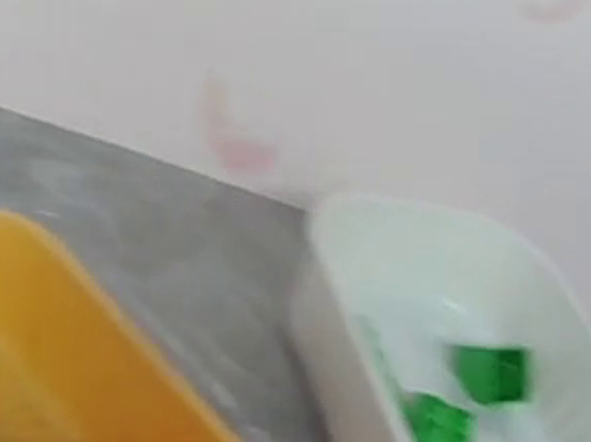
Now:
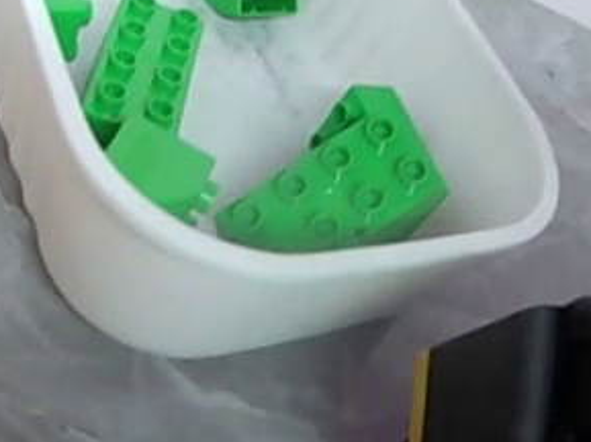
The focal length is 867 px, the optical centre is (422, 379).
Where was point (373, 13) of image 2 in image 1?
[582, 407]
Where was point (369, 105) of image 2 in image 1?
out of view
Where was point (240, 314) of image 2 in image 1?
out of view
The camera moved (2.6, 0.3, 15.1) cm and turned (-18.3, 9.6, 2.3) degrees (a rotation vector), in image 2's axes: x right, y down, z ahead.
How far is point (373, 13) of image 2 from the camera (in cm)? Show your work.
Same point in image 1: (582, 407)
Lens distortion: too large to triangulate
Depth by eye ≈ 30.8 cm
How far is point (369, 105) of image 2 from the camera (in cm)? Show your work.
Same point in image 1: out of view, so can't triangulate
Depth by eye ≈ 28.1 cm
